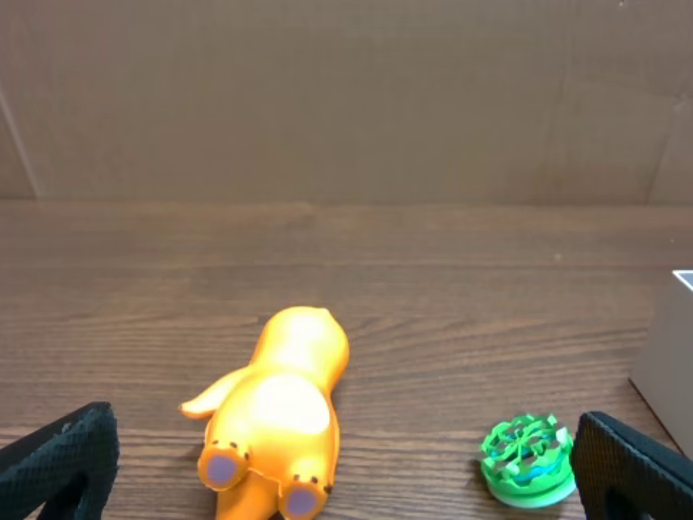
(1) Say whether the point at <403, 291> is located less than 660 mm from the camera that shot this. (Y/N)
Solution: Y
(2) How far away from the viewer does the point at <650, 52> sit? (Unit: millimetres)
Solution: 512 mm
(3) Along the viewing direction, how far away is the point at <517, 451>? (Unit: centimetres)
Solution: 24.5 cm
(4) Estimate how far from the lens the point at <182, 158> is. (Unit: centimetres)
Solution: 58.6 cm
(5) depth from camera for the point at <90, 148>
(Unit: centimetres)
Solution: 58.1 cm
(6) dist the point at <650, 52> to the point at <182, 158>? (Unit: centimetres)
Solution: 55.6 cm
